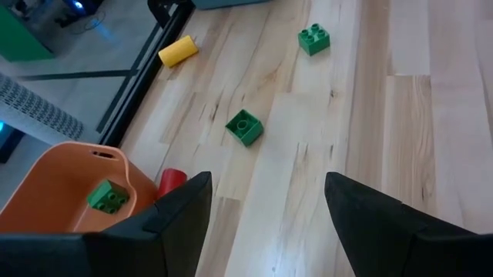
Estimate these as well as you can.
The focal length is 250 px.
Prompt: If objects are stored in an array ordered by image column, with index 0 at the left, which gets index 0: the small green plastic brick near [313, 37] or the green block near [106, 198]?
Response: The green block

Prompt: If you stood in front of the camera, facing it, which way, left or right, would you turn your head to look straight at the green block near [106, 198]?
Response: Right

